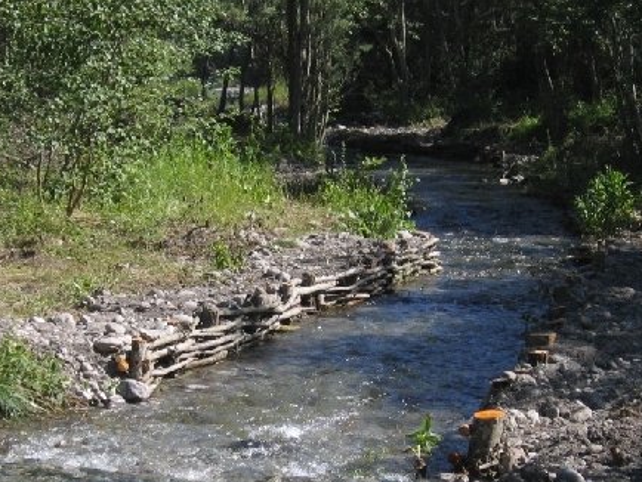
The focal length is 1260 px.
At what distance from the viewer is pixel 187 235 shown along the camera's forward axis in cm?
1561

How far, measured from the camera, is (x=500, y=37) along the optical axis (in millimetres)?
46226

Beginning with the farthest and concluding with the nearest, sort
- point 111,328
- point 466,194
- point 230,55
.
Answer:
1. point 230,55
2. point 466,194
3. point 111,328

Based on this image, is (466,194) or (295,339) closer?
(295,339)

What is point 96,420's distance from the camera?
975cm

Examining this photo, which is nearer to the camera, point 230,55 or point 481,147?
point 481,147

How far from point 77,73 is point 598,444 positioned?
8483mm

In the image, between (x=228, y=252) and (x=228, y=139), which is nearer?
(x=228, y=252)

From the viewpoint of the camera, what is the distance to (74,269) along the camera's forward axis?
1347 cm

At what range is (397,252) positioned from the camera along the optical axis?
1699 cm

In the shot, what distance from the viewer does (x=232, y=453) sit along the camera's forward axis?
355 inches

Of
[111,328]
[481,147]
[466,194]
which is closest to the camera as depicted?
[111,328]

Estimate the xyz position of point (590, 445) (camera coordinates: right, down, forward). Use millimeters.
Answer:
(1744, 1327, 8245)

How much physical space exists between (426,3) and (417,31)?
189 centimetres

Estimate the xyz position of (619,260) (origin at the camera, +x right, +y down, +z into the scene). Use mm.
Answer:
(3960, 270, 17060)

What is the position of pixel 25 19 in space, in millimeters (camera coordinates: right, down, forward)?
(-3450, -2589, 14638)

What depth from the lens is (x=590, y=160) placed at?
1040 inches

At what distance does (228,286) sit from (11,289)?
2.51 meters

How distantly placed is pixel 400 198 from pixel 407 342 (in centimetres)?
648

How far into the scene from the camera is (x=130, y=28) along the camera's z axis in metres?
15.1

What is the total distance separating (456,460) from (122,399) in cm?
317

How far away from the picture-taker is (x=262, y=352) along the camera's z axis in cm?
1257

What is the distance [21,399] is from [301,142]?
17408 millimetres
